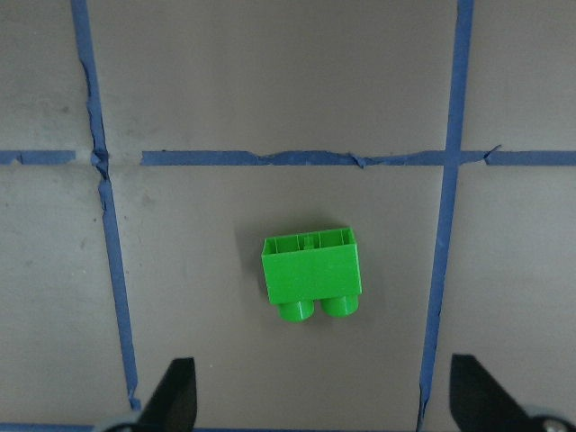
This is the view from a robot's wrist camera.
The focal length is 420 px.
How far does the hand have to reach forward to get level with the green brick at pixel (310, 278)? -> 117mm.
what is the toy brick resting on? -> a grey surface
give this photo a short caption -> a lone green brick inside a blue tape grid.
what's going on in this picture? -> a green toy brick lies on its side on a grey surface marked with blue tape lines, with dark gripper fingers at the bottom edge.
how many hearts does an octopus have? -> three
